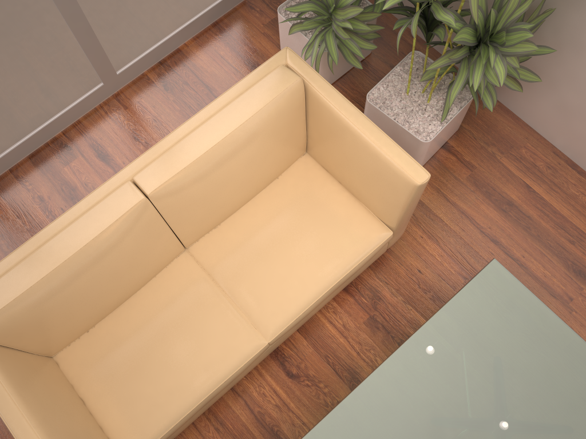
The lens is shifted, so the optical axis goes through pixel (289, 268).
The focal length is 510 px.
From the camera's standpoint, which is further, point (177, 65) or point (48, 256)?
point (177, 65)

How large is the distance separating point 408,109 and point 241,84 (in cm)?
98

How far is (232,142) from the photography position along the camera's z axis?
203cm

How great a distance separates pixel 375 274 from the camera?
105 inches

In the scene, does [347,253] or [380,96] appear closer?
[347,253]

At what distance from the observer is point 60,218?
1967 mm

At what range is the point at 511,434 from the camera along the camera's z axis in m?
1.88

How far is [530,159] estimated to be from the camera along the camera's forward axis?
284 cm

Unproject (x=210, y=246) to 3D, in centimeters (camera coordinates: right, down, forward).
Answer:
(-36, -10, 233)

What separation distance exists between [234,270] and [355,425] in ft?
2.79

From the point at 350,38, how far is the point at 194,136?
1075 millimetres

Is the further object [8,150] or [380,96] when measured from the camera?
[8,150]

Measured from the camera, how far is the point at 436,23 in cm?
243

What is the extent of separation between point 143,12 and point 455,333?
7.75 feet

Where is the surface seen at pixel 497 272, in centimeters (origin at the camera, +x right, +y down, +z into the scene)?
(85, 2, 207)

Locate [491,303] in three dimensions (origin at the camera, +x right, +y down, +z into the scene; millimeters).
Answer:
(816, 142, 2035)

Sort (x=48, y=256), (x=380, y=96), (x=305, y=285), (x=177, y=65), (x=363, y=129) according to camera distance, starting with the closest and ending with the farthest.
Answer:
(x=48, y=256)
(x=363, y=129)
(x=305, y=285)
(x=380, y=96)
(x=177, y=65)

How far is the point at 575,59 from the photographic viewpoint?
2.39 metres

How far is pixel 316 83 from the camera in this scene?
2107 mm

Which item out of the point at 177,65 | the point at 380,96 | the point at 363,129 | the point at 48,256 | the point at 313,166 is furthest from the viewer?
the point at 177,65

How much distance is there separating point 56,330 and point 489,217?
87.2 inches

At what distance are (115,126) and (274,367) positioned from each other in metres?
1.73

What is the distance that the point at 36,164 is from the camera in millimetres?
2961
